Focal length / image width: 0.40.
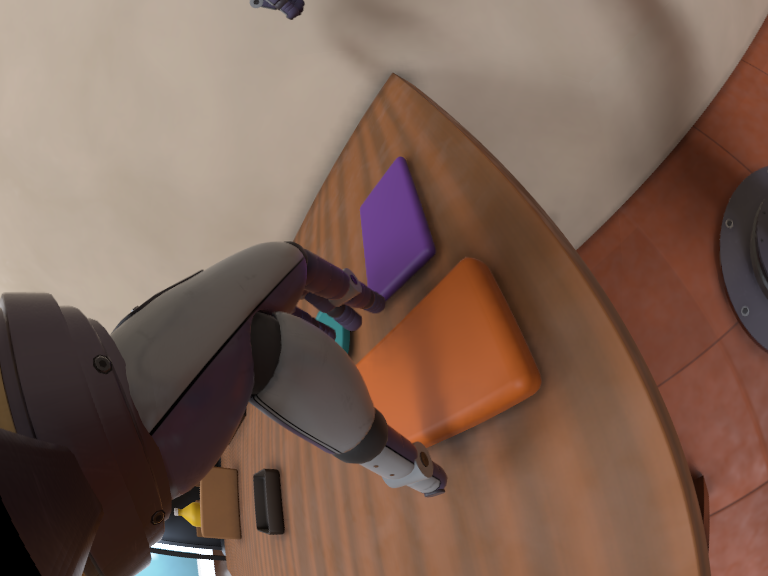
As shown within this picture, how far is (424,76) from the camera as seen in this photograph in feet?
1.54

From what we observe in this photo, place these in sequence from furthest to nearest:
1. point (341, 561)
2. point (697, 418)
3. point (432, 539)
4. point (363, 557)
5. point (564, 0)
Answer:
point (697, 418)
point (564, 0)
point (341, 561)
point (363, 557)
point (432, 539)

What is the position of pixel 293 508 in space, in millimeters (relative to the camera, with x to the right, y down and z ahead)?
(-135, 329, 356)

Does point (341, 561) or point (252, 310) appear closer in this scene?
point (252, 310)

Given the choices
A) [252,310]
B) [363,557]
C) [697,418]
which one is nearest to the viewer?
[252,310]

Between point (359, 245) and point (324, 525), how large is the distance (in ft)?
1.12

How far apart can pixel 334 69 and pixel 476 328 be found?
1.690 feet

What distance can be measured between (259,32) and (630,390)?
62.6 cm

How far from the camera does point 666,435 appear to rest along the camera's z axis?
0.07 m

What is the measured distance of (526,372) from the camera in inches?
4.94

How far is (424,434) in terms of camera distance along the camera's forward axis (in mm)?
163

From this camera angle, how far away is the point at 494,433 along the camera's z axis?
0.488 feet

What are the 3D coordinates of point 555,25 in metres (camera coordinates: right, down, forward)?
(0.346, -0.530, 0.378)

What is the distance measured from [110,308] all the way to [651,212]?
6.072ft

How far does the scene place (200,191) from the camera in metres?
0.56

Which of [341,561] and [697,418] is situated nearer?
[341,561]

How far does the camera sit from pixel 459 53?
0.43m

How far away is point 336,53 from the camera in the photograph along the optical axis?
41.3cm

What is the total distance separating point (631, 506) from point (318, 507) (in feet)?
1.10

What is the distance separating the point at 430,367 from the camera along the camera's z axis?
174mm

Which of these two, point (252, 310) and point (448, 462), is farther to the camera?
point (448, 462)

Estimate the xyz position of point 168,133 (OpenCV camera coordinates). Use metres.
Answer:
(-0.429, -0.308, 0.442)

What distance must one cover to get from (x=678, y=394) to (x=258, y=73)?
1.24 meters
